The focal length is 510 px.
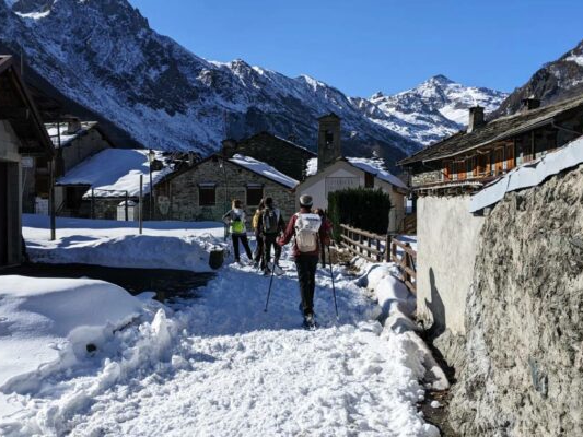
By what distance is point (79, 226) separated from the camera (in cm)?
1850

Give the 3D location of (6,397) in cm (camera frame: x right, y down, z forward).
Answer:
(-215, 135, 375)

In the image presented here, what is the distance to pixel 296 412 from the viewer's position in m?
4.06

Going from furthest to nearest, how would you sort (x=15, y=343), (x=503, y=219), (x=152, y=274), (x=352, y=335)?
(x=152, y=274), (x=352, y=335), (x=15, y=343), (x=503, y=219)

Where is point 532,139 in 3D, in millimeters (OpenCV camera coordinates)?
(9371, -3090, 19917)

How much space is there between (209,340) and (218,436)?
2.58 meters

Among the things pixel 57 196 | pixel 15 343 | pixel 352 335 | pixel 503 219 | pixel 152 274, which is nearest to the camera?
pixel 503 219

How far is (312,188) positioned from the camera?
33136mm

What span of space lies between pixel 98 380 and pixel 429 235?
14.6 feet

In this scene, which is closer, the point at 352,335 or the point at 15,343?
the point at 15,343

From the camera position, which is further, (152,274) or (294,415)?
(152,274)

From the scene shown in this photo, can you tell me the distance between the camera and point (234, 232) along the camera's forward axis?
39.2 ft

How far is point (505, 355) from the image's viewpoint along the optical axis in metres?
3.45

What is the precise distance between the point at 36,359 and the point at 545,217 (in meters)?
4.14

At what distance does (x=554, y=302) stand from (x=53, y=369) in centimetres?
395

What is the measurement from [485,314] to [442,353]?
1.86 meters

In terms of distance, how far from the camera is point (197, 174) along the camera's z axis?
33920mm

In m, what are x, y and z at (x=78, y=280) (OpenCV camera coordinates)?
(-2.65, 0.77, 6.20)

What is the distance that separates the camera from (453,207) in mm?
5741

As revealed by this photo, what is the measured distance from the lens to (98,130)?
42.8 meters

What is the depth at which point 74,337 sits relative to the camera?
4.98m

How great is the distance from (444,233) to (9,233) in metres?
9.10
